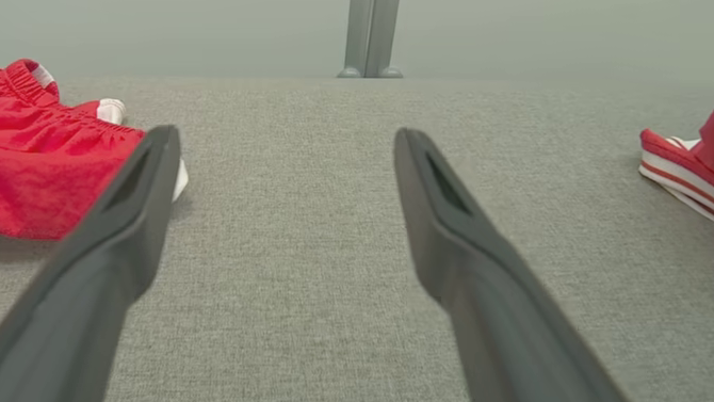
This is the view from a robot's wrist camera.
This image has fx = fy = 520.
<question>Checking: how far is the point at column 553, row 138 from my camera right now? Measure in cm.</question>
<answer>About 41.3 cm</answer>
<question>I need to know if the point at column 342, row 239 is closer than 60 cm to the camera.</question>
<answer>Yep</answer>
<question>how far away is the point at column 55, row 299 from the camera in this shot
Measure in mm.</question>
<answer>About 65 mm</answer>
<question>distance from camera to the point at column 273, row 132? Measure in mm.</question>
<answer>About 376 mm</answer>
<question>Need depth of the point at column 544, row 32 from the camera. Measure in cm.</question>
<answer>About 83.4 cm</answer>
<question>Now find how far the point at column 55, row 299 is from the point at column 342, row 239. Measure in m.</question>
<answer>About 0.234 m</answer>
